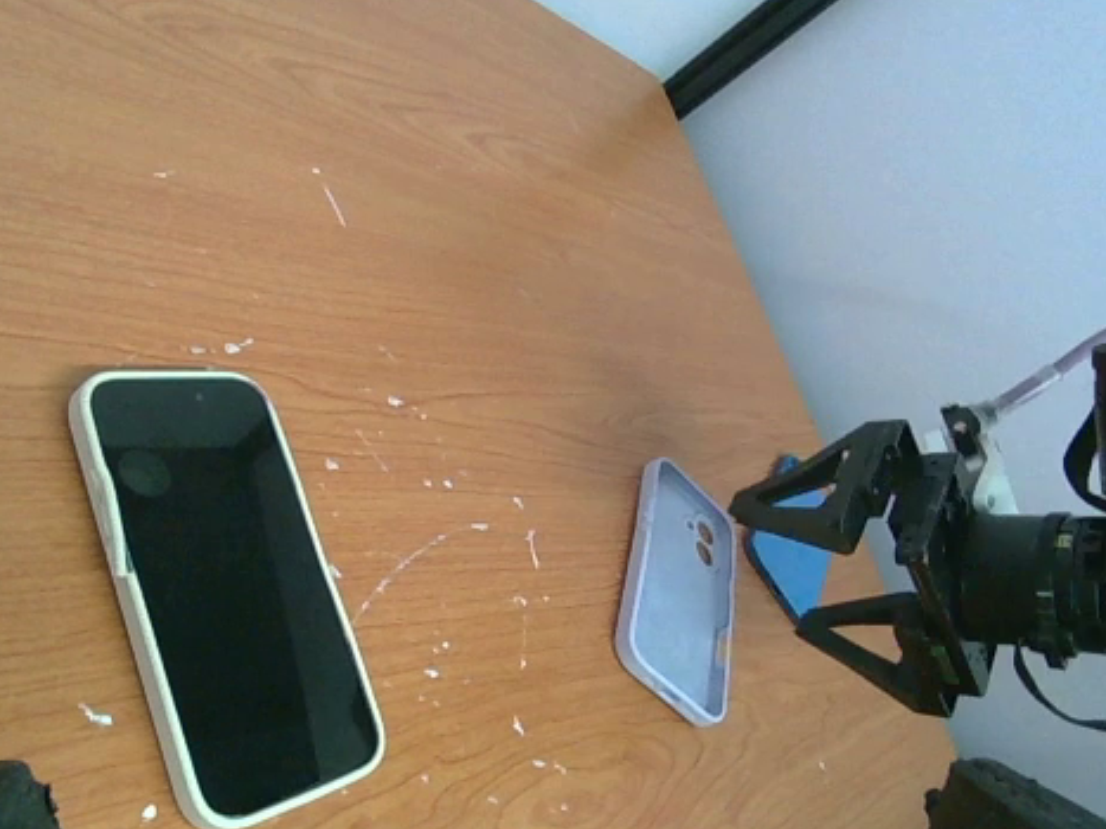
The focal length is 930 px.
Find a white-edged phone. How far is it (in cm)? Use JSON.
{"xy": [252, 666], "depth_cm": 29.6}
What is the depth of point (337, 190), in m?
0.454
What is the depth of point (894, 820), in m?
0.590
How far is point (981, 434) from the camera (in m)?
0.447
